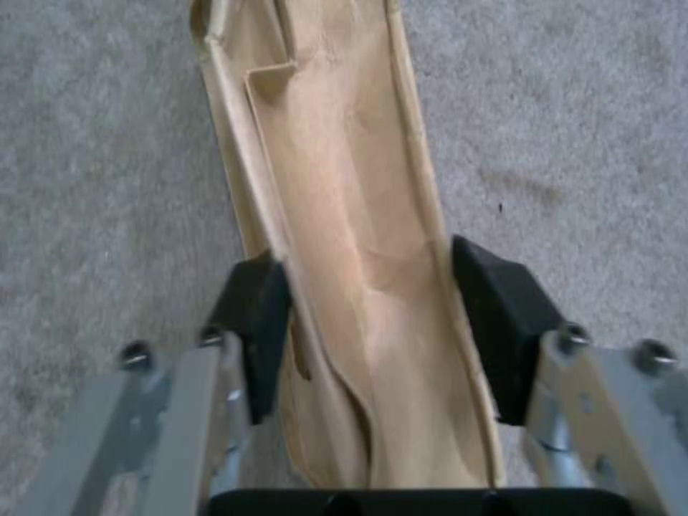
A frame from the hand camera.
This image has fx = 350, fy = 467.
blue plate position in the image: No blue plate visible
estimated depth of the brown paper bag located at (x=344, y=236): 14.1 cm
